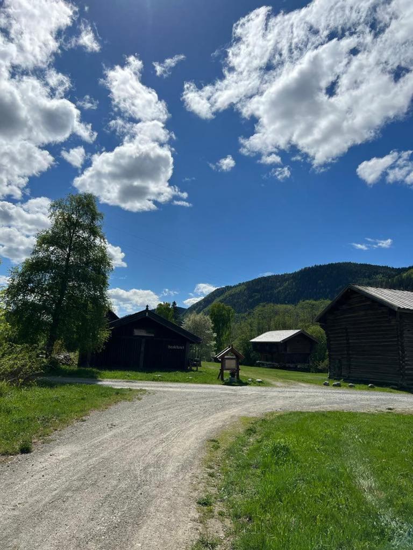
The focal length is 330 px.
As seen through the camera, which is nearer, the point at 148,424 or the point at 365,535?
the point at 365,535

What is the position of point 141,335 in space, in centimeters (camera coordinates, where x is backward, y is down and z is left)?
(-3178, 585, 621)

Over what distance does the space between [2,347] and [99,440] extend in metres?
8.80

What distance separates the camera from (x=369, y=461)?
23.6ft

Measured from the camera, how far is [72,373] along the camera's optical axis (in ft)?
77.9

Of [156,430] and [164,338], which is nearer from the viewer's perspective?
[156,430]

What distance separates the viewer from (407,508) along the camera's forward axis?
16.8 ft

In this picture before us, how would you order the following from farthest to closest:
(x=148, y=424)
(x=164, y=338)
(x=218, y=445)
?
(x=164, y=338) → (x=148, y=424) → (x=218, y=445)

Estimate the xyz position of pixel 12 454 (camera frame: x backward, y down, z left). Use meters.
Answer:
(-7.29, 3.94, 4.27)

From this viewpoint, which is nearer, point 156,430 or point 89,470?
point 89,470

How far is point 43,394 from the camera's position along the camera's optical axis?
44.8 feet

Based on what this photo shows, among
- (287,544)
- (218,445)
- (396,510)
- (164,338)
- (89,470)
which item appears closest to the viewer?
(287,544)

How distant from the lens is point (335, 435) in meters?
9.05

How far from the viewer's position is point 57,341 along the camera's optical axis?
26.4 m

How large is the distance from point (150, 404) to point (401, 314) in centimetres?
2167

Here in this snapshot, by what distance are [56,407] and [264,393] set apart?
38.6 feet

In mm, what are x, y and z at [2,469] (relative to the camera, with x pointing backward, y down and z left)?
(-6445, 3787, 3954)

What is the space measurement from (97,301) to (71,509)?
23122 millimetres

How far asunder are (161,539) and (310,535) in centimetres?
194

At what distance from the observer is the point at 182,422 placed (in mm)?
10883

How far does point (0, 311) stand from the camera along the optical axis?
1412 centimetres

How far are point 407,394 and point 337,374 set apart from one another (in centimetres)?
1038

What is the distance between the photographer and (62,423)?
9945 mm
